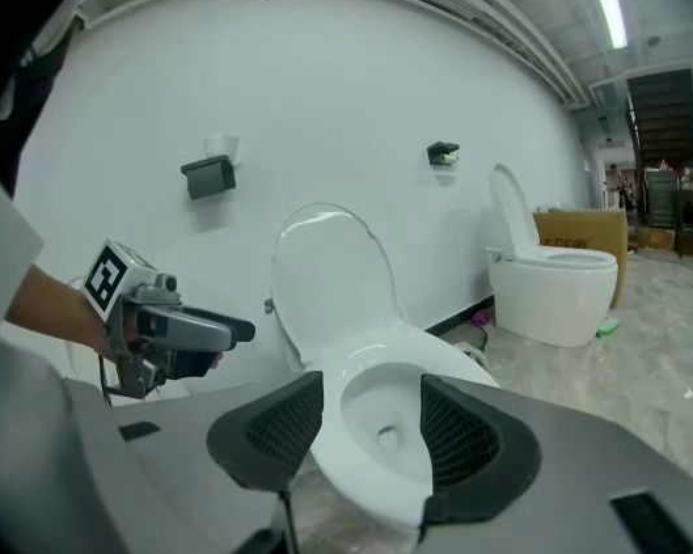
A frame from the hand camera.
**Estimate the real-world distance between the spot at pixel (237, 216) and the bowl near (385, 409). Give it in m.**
0.863 m

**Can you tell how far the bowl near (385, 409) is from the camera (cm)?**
49.3 cm

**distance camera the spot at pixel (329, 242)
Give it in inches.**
22.8 in

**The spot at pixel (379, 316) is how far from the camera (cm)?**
58.5 cm

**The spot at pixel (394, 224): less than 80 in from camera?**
yes

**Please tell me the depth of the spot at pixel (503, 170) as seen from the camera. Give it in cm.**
89.1 cm

